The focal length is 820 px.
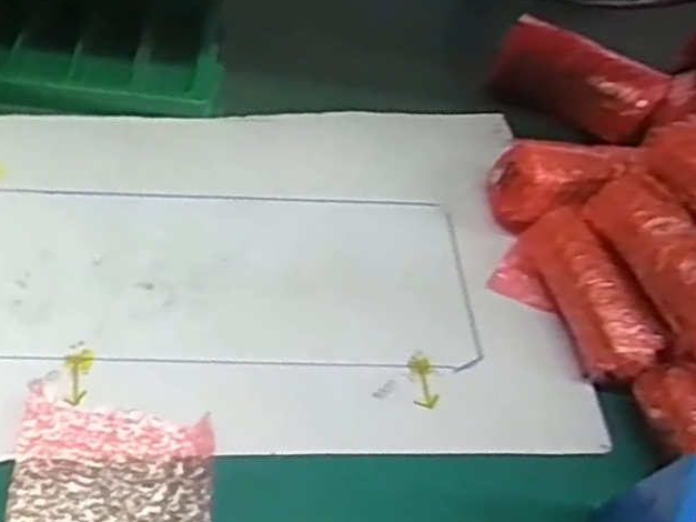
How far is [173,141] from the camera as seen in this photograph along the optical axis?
1.770 feet

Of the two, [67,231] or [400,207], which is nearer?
[67,231]

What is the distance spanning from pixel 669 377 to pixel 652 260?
6.3 cm

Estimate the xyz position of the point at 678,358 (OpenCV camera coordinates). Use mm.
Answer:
(171, 53, 480)

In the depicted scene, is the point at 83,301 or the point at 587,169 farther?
the point at 587,169

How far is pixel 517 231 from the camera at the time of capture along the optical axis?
0.543m

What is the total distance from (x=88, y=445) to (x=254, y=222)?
0.182 meters

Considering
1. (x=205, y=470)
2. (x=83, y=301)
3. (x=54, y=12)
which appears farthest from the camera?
(x=54, y=12)

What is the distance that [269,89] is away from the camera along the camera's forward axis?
2.046ft

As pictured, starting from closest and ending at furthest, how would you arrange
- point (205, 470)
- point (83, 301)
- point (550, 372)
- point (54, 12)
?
1. point (205, 470)
2. point (83, 301)
3. point (550, 372)
4. point (54, 12)

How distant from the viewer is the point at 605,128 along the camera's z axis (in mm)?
621

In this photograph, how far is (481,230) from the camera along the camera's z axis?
1.747ft

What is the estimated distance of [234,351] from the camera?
45.1cm

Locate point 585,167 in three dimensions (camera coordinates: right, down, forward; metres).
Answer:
(0.137, -0.054, 0.534)

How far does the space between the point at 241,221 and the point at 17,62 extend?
195 mm

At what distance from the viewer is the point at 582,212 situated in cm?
51.6

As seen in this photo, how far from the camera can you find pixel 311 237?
511mm

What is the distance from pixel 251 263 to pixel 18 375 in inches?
6.03

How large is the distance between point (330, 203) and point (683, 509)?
26.2cm

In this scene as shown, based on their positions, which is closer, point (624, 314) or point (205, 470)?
point (205, 470)

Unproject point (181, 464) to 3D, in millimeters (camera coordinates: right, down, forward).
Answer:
(-83, 102, 398)

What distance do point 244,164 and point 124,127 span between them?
3.30 inches

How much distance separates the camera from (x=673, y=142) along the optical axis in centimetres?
50.4
